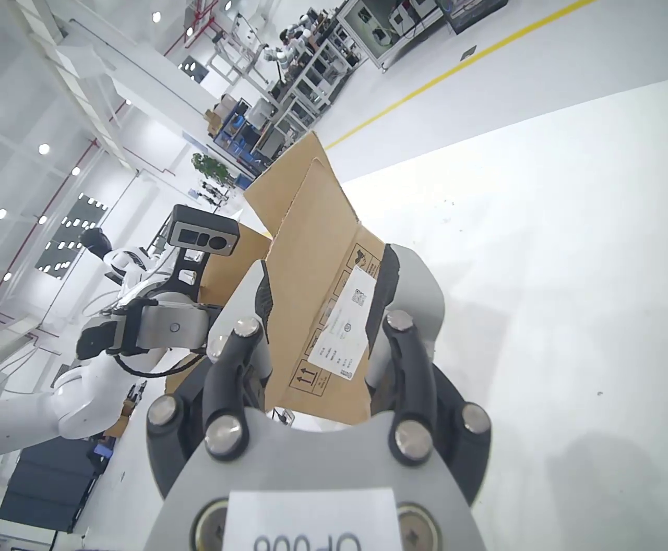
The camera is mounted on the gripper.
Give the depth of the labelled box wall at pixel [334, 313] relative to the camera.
276 mm

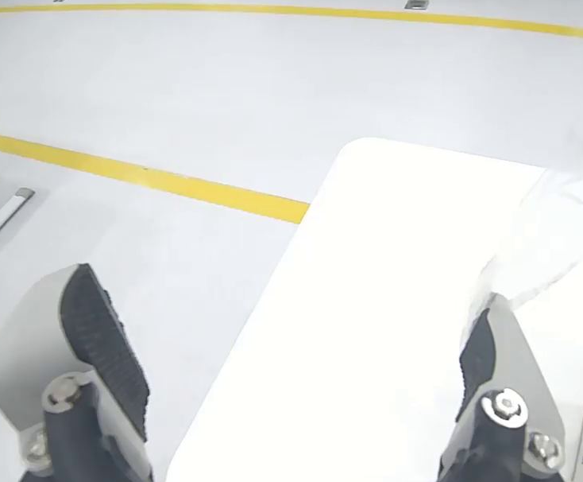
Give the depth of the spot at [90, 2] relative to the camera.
2909 mm

